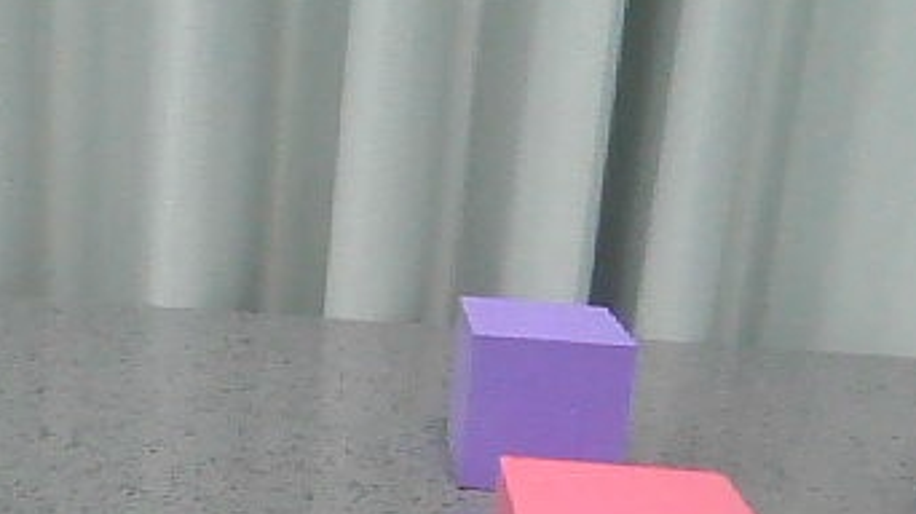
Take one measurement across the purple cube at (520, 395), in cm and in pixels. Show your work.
True size ≈ 6.6 cm
Edge pixels: (452, 390), (631, 404)
Size in pixels = sqrt((631 - 452)^2 + (404 - 390)^2) = 180 px
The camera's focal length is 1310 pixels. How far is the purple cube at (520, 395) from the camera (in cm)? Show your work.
Depth = focal length * true size / size in pixels = 1310 * 6.6 / 180 = 48.0 cm
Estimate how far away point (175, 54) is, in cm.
68.4
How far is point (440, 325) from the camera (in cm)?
72.6
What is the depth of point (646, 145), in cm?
73.2
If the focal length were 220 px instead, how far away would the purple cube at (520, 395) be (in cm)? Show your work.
Depth = focal length * true size / size in pixels = 220 * 6.6 / 180 = 8.1 cm
